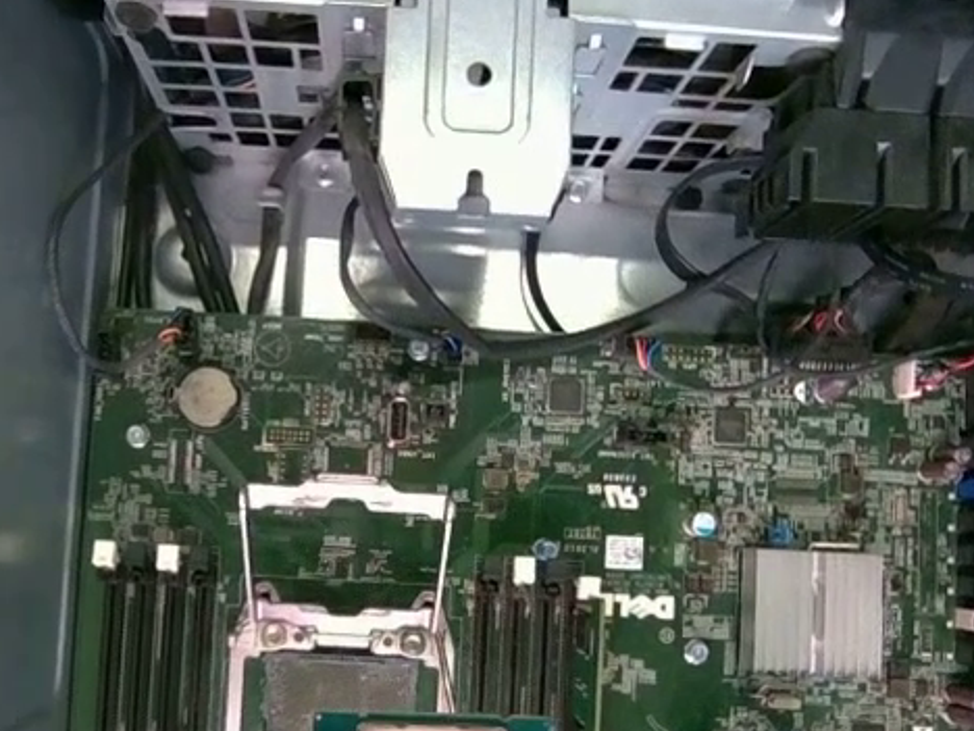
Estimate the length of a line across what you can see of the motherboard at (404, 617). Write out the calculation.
Real size: about 30.0 cm
Edges: (78, 599), (953, 649)
Size in the image = sqrt((953 - 78)^2 + (649 - 599)^2) = 876 px
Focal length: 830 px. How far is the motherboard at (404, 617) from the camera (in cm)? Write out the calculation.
Distance = focal length * real size / size in the image = 830 * 30.0 / 876 = 28.4 cm
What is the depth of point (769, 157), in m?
0.233
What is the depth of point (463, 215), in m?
0.208
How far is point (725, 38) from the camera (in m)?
0.215
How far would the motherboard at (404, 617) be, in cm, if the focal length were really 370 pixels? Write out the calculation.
Distance = focal length * real size / size in the image = 370 * 30.0 / 876 = 12.7 cm
